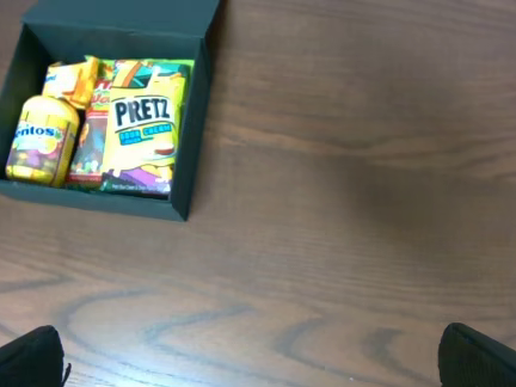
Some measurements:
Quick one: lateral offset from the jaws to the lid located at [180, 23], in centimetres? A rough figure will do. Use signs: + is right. -7
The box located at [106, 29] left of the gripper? Yes.
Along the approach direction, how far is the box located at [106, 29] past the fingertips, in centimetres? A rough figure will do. 37
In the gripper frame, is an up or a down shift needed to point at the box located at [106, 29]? up
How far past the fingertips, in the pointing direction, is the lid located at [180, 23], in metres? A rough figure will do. 0.38
